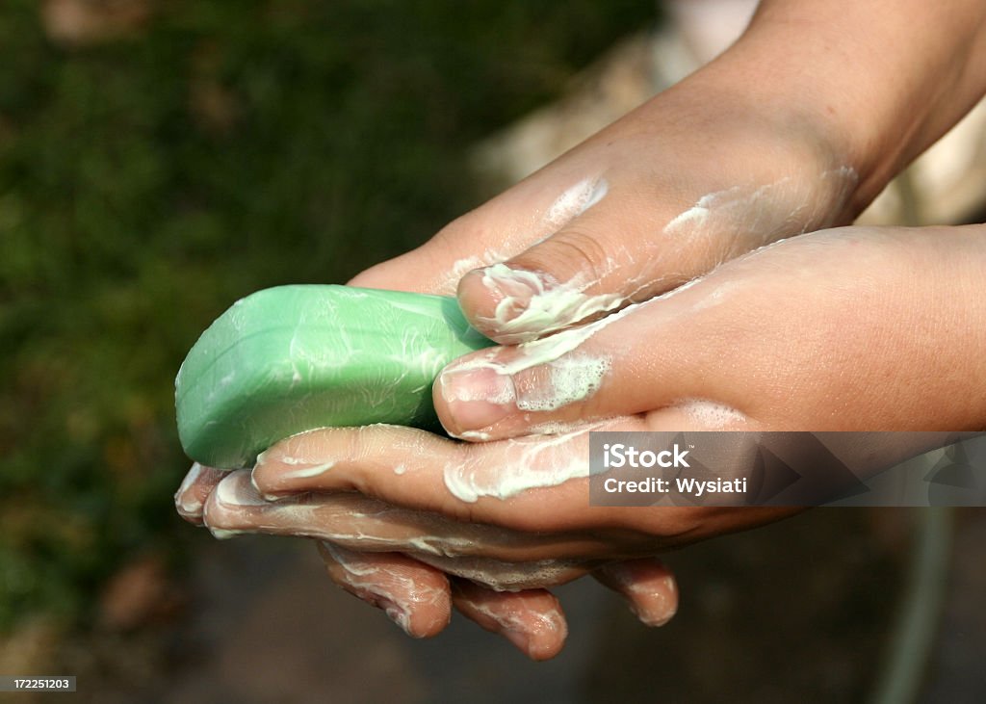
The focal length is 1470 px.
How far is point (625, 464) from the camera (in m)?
0.285
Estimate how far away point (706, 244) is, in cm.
29.8
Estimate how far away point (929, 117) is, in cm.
34.3
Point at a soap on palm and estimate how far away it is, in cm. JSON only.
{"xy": [314, 368], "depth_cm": 27.3}
